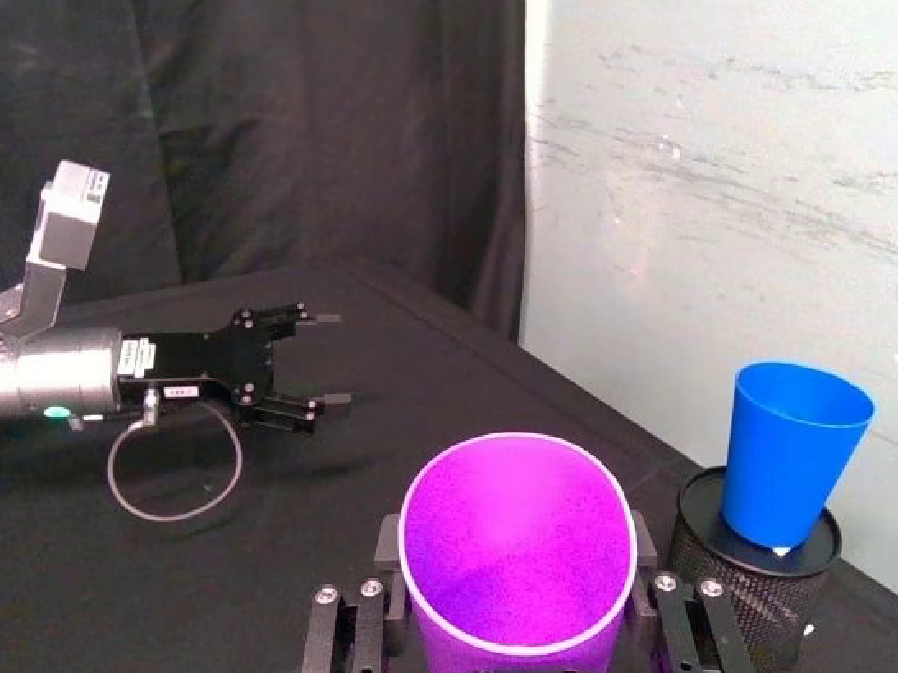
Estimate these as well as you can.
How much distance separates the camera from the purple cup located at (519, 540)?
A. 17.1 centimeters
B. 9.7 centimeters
A. 17.1 centimeters
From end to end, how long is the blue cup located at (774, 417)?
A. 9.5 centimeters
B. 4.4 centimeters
A. 9.5 centimeters
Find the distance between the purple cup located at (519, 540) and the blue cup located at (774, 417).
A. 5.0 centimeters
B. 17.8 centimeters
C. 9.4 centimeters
B. 17.8 centimeters
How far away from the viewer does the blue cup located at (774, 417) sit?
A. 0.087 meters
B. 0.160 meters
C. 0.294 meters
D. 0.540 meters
C. 0.294 meters
